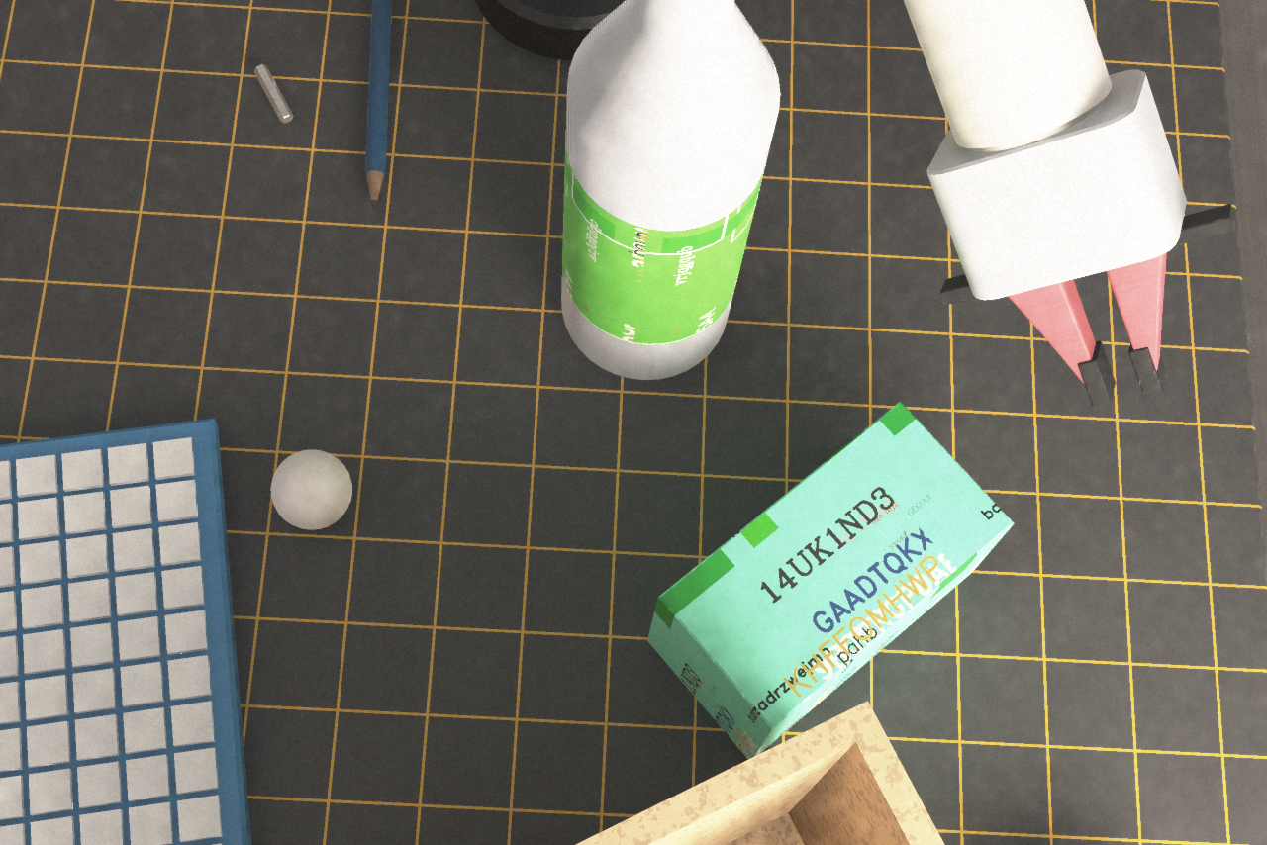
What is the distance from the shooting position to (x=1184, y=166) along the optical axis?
846 millimetres

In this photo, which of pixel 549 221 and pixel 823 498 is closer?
pixel 823 498

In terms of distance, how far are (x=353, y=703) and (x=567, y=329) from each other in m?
0.19

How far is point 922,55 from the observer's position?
86.0cm

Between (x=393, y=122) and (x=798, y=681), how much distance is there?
1.100 feet

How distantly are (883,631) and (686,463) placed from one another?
0.451 feet

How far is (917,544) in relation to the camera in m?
0.70

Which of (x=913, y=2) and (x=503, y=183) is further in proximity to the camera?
(x=503, y=183)

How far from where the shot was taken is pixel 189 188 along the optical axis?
32.15 inches

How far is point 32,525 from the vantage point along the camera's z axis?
2.431ft

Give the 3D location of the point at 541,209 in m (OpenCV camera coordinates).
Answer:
(-0.042, -0.098, 0.822)

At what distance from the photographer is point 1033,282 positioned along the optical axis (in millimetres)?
662

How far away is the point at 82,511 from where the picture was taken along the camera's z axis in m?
0.74

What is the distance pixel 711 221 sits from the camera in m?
0.66

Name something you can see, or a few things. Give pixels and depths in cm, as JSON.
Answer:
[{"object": "box", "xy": [825, 579], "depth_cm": 69.0}]

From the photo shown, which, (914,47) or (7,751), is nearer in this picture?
(7,751)

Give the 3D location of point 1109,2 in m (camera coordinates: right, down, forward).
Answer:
(0.234, -0.206, 0.876)

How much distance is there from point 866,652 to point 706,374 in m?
0.16
